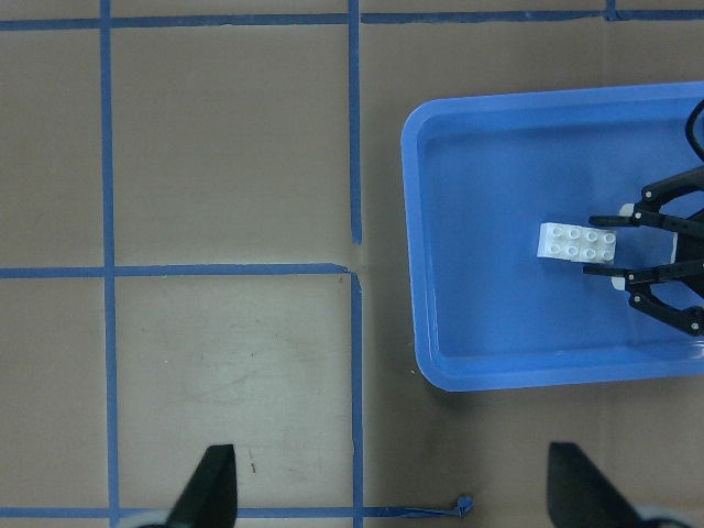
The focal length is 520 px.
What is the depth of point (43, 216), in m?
0.482
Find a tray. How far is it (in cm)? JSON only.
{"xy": [495, 165], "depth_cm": 47.5}
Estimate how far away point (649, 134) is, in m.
0.471
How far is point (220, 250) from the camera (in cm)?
48.5
